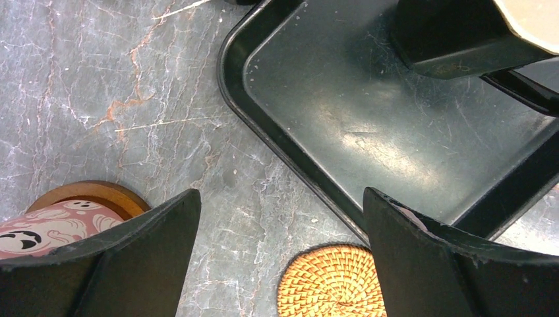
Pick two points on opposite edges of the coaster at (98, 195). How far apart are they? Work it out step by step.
Physical span ≈ 7.5 cm
Opposite edges: (43, 195), (146, 203)
Span in pixels = √((146 − 43)² + (203 − 195)²) = 103 px
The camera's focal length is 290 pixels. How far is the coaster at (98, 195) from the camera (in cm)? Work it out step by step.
Distance = focal length × physical span ÷ span in pixels = 290 × 7.5 ÷ 103 = 21.1 cm
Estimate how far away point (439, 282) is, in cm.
7.6
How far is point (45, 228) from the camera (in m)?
0.159
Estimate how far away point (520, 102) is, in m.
0.223
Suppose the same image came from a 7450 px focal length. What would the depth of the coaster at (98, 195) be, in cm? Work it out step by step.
Distance = focal length × physical span ÷ span in pixels = 7450 × 7.5 ÷ 103 = 542.5 cm
